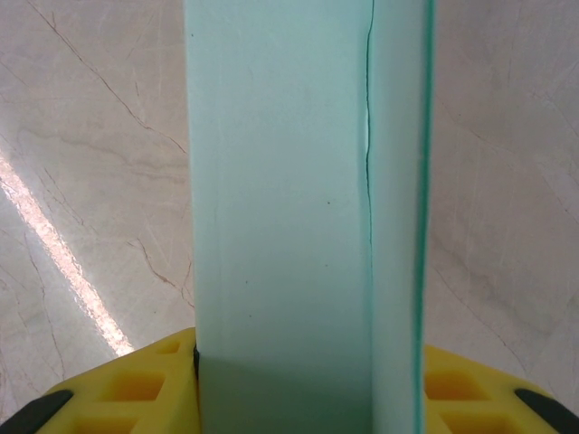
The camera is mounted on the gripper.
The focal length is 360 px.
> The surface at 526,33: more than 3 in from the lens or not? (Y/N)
Y
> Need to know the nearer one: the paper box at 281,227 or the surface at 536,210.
The paper box at 281,227
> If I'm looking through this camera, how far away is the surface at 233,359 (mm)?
Approximately 73 mm
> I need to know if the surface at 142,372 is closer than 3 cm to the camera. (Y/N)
N
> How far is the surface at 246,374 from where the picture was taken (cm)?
Approximately 7.3 cm
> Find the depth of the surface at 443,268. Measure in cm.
Approximately 18.6 cm
